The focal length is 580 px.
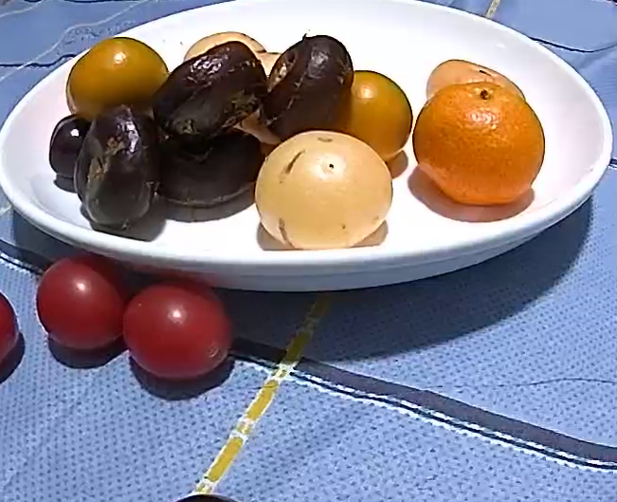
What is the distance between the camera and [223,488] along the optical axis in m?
0.135

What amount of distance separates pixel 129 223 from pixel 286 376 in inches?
3.03

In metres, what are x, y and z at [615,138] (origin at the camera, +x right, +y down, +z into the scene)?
(0.158, -0.065, 0.269)

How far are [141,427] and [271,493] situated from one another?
0.042 m

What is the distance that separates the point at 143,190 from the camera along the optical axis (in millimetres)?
183

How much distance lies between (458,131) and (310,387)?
97 mm

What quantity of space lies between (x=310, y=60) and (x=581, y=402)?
0.439 ft

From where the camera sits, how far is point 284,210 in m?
0.175

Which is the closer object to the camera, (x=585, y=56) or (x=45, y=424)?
(x=45, y=424)

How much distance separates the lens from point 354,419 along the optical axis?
0.492 ft

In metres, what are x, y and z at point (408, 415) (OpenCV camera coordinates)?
(0.027, 0.043, 0.151)

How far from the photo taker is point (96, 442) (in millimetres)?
147

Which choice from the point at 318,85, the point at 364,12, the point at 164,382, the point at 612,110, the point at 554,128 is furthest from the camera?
the point at 364,12

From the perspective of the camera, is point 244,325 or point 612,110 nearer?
point 244,325

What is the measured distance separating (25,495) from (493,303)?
15.3cm

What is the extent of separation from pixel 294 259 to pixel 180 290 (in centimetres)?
3.3

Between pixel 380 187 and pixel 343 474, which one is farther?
pixel 380 187

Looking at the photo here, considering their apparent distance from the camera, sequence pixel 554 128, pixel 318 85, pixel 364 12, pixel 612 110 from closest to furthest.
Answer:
pixel 318 85 → pixel 554 128 → pixel 612 110 → pixel 364 12

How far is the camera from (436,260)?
152mm

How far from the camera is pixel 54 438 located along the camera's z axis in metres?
0.147

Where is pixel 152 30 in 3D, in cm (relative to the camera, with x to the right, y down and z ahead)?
(-8.4, -13.2, 31.6)

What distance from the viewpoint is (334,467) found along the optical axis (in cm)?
13.9

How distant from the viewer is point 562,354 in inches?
6.51
